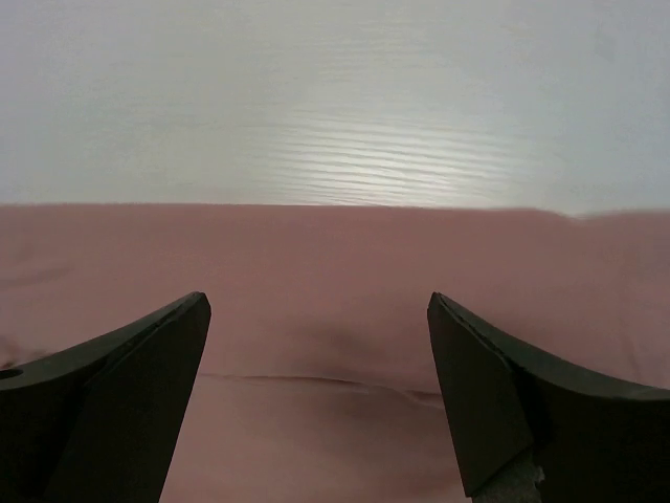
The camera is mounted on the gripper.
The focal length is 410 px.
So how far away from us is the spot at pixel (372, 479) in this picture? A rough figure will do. 24 centimeters
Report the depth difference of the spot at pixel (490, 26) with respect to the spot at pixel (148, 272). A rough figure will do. -5 centimeters
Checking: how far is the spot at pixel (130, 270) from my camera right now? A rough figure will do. 28 centimeters
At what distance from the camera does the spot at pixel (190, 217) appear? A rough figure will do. 27 centimeters
